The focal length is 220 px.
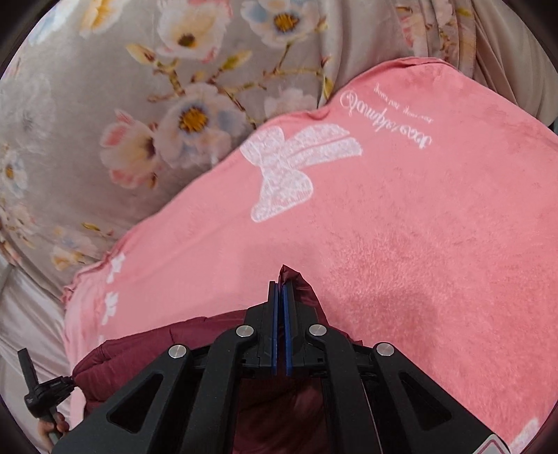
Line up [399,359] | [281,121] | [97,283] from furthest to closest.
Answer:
[97,283] > [281,121] > [399,359]

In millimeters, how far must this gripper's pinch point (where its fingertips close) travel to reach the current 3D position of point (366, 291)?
97

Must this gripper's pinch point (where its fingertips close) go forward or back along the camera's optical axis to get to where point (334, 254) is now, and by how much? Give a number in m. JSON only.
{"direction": "forward", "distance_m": 0.096}

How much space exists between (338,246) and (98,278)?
2.496 feet

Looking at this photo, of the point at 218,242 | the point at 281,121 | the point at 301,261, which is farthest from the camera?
the point at 281,121

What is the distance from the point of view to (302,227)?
27.1 cm

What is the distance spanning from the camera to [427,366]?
0.373ft

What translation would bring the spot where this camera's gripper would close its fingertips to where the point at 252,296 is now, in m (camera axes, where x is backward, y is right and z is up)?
(-0.117, -0.033, -0.037)

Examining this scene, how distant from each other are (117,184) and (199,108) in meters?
0.286

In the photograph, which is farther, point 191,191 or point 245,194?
point 191,191

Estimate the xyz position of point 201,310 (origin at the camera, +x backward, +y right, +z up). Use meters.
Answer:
(-0.275, -0.110, -0.106)

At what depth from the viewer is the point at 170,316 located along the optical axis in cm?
30.3

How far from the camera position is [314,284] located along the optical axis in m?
0.216

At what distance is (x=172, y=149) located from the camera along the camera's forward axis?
17.07 inches

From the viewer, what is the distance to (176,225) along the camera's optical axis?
452mm

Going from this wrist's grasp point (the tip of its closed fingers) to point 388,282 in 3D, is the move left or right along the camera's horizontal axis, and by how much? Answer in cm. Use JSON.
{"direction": "right", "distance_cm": 9.8}

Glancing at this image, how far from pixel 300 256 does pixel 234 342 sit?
179 millimetres

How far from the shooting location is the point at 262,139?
0.457 m

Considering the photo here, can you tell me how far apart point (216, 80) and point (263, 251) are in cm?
36.8

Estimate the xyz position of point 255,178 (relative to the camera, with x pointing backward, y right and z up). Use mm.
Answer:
(-406, -46, 108)

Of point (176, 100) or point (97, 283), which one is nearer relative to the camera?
point (176, 100)

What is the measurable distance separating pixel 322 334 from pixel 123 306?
1.799 ft

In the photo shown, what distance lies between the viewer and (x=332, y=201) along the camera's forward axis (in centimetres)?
27.1

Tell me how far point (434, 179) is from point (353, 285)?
6.46 inches

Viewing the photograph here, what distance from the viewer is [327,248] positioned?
0.234m

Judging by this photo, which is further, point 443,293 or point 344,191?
point 344,191

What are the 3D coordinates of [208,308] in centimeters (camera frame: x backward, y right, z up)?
(-27.0, -9.7, -10.1)
